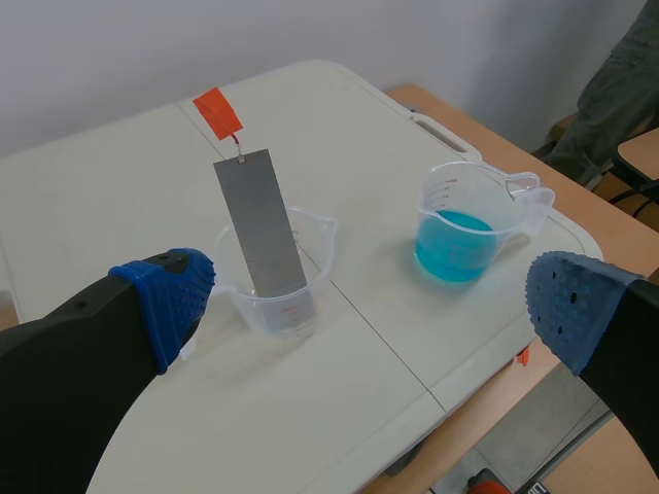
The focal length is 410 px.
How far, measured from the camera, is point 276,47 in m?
0.765

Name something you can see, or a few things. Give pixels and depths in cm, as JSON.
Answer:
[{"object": "plate", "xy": [262, 234], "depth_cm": 33.1}]

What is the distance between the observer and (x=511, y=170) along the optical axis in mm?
872

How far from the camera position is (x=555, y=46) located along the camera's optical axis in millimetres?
1369

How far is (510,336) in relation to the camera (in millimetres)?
361

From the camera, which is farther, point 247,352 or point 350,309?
point 350,309

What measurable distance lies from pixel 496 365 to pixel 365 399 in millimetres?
118

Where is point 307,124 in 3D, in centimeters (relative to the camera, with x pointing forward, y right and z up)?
(56.0, -3.5, 18.2)

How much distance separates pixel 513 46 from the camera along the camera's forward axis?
1.228 metres

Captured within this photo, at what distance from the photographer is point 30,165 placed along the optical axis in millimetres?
495

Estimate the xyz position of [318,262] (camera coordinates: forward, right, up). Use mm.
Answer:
(408, -14, -8)

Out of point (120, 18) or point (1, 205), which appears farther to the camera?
point (120, 18)

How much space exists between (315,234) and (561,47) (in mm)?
1455

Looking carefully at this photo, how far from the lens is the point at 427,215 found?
34.4 centimetres

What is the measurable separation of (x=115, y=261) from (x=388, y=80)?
0.834 m

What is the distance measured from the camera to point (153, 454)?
0.294 meters

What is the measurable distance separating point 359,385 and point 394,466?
0.617 ft

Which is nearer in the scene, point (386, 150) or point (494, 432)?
point (386, 150)
